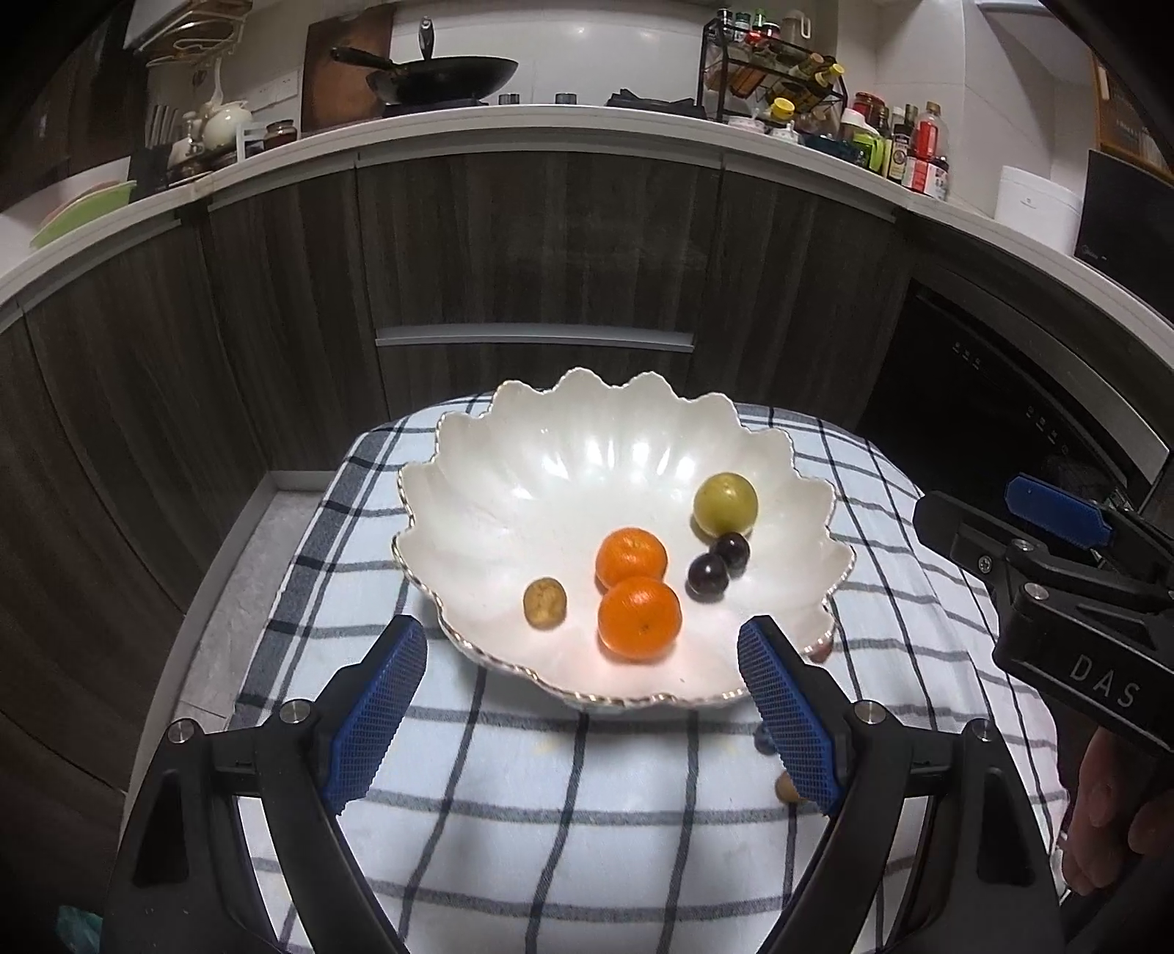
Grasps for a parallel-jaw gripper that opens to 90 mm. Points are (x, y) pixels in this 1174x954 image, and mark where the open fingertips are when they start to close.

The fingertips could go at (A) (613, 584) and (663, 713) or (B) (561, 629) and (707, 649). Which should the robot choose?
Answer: B

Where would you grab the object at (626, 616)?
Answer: [[581, 634], [689, 631]]

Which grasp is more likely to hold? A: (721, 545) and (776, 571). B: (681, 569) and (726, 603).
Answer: B

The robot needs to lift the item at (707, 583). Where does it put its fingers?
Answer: [[686, 554], [720, 619]]

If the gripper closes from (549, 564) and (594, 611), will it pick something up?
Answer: No

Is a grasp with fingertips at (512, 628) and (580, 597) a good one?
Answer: Yes

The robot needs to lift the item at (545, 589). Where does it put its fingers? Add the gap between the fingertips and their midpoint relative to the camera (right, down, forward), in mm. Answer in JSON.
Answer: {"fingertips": [[525, 583], [568, 635]], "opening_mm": 44, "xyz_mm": [-21, 64, 261]}

